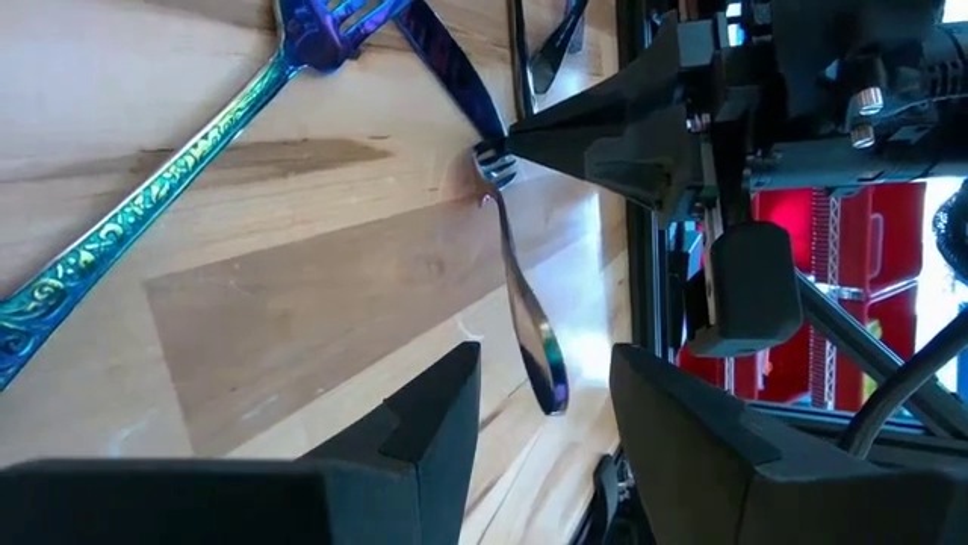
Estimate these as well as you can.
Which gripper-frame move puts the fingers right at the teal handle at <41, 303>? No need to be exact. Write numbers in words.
left by nine centimetres, up by two centimetres, back by two centimetres
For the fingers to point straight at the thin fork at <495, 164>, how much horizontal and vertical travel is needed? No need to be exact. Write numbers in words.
left by one centimetre, up by three centimetres
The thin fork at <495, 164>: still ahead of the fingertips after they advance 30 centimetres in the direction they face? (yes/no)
no
